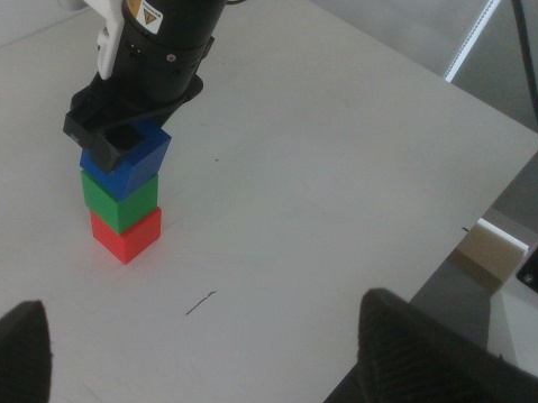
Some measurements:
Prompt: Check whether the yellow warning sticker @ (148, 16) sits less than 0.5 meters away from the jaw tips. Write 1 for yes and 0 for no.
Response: 1

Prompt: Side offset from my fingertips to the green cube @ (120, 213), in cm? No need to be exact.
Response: left by 7

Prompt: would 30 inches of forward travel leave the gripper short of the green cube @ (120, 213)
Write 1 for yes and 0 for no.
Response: 0

